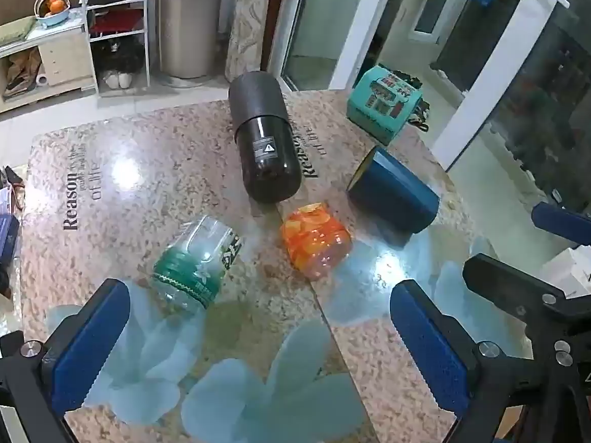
Question: Where would you grab the dark blue cup at (394, 196), its left or right side, to pull it out toward the nearest side edge of the image?
Answer: Right.

Question: Turn the image a quarter turn counterclockwise. Which of the black flask or the orange cut bottle cup at (315, 239) would then be further right?
Answer: The orange cut bottle cup.

Question: If a tool sweeps the black flask rightward in the camera image, does the black flask get closer to the dark blue cup at (394, 196)?
Answer: Yes.

